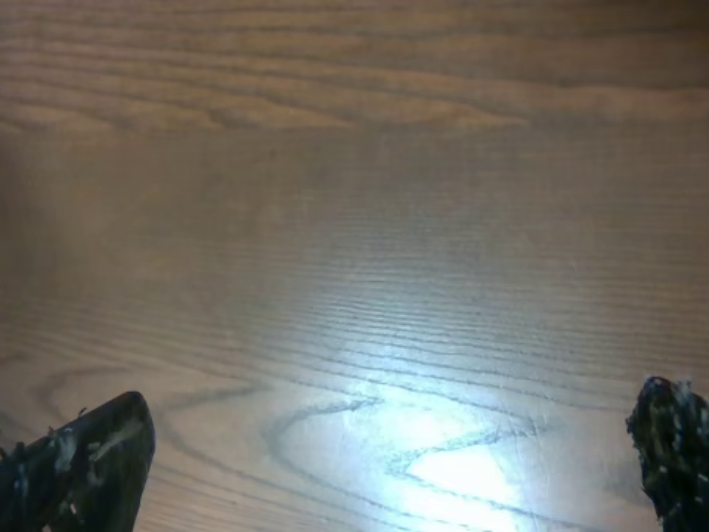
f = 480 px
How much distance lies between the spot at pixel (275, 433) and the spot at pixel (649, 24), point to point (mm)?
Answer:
343 millimeters.
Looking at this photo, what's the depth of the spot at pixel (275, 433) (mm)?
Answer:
347 millimeters.
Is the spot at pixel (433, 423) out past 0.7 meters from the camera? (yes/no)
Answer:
No.
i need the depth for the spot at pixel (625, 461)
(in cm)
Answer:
27.5 centimeters.
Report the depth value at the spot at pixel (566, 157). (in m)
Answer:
0.265 meters.
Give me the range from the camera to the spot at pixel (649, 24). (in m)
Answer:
0.245 meters.
